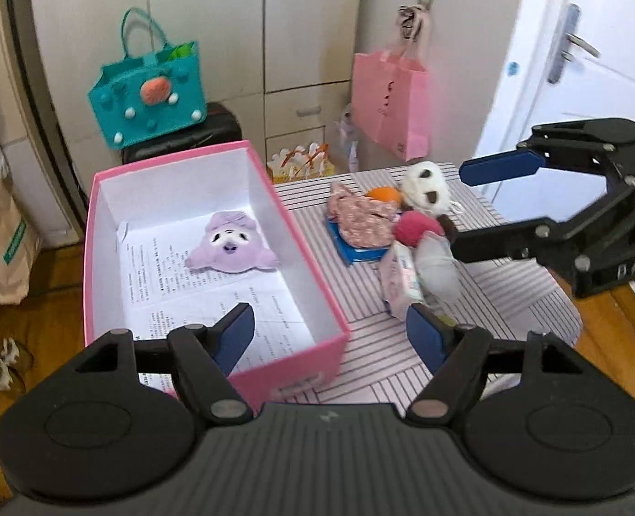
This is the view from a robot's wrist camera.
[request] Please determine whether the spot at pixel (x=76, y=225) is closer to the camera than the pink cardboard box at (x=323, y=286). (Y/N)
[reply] N
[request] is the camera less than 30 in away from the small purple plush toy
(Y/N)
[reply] Y
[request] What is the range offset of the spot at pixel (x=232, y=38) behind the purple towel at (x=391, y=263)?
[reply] I can't find the purple towel in this picture.
